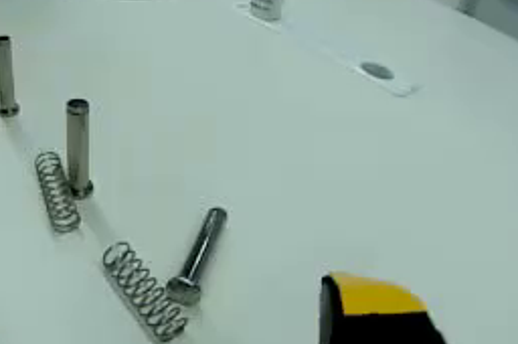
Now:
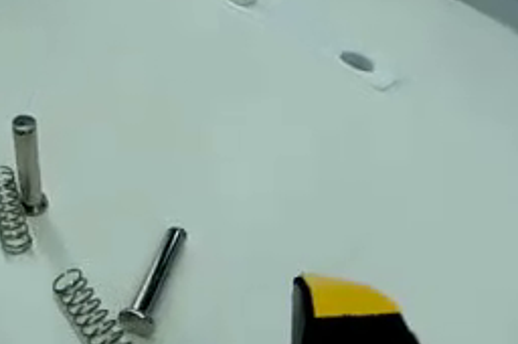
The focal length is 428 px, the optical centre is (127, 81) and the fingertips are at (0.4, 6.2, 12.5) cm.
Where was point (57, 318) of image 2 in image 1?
[106, 290]
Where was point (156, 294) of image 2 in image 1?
[202, 265]
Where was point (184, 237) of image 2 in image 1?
[224, 218]
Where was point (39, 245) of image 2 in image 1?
[86, 224]
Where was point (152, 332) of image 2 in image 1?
[198, 302]
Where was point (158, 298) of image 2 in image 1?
[204, 270]
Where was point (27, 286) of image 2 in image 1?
[74, 261]
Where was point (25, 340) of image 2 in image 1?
[73, 311]
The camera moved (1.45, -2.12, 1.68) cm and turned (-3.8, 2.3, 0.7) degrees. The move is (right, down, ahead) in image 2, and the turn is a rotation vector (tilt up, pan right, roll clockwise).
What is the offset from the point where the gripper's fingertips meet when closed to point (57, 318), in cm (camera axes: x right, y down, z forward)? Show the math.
Match in image 1: (106, 290)
Lens distortion: too large to triangulate
Depth by eye ≈ 16.7 cm
Right of the camera ≈ -3.1 cm
Down from the camera ≈ 10.5 cm
Offset = (right, down, depth) - fingertips = (-3.1, 10.5, 16.7) - (0.4, 6.2, 12.5) = (-3.5, 4.3, 4.2) cm
Is that point where the fingertips would close? no
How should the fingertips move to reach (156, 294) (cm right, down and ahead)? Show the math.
Match in image 1: (202, 265)
Lens distortion: large, but it mostly cancels out here
Corrected for the turn = (202, 265) rotated by (3.8, -2.3, -0.7) degrees = (185, 230)
Disparity in y = 230 - 294 = -64 px
Pixels from centre = 230 - 81 = 149 px
Depth = (focal length × move down - pixels from centre × move ahead) / disparity = (428 × (-2.12) - 149 × 1.68) / (-64) = (-907.36 - 250.32) / (-64) = -1157.68 / (-64) = 18.1 cm
Right of the camera ≈ 1.3 cm
Down from the camera ≈ 9.9 cm
Offset = (right, down, depth) - fingertips = (1.3, 9.9, 18.1) - (0.4, 6.2, 12.5) = (0.9, 3.7, 5.6) cm
Is that point where the fingertips would close? no
